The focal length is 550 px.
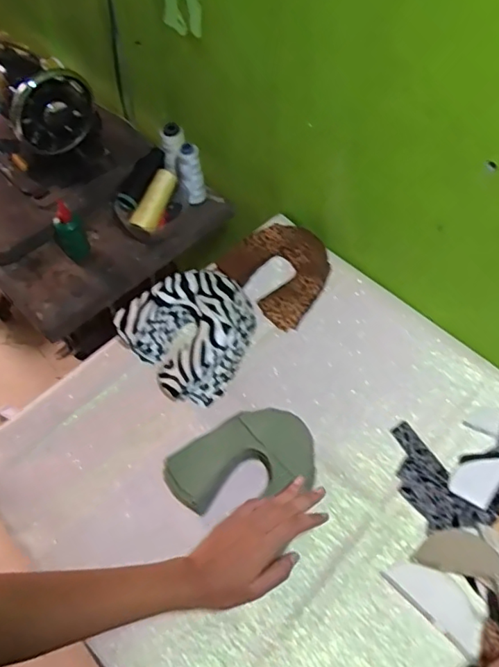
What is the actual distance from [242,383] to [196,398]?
0.07m

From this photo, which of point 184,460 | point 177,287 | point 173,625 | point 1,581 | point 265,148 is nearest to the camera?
point 1,581

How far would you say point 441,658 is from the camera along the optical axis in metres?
0.61

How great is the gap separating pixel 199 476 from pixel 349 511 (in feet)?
0.61

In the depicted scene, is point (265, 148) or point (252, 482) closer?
point (252, 482)

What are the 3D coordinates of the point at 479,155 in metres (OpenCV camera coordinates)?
(0.250, -0.195, 0.586)

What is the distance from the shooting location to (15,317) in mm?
1674

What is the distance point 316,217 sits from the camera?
2.905ft

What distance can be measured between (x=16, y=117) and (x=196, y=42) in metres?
0.30

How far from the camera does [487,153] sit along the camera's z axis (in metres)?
0.58

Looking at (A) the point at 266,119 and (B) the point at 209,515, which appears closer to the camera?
(B) the point at 209,515

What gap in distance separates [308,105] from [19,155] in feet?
1.80

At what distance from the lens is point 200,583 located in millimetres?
546

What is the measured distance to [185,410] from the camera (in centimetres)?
75.6

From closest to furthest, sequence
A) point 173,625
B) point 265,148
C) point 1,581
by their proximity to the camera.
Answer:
point 1,581 → point 173,625 → point 265,148

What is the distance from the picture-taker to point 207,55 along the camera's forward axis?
32.73 inches

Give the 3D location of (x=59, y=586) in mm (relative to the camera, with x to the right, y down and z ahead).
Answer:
(-156, 205, 464)

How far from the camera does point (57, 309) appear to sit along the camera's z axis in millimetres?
858

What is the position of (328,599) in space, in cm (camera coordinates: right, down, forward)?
(8.8, 29.3, 63.9)

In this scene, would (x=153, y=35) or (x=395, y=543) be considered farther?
(x=153, y=35)

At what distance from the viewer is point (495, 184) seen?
58.8cm

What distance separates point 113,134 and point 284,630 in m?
0.86

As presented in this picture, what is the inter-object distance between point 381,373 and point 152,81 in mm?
688
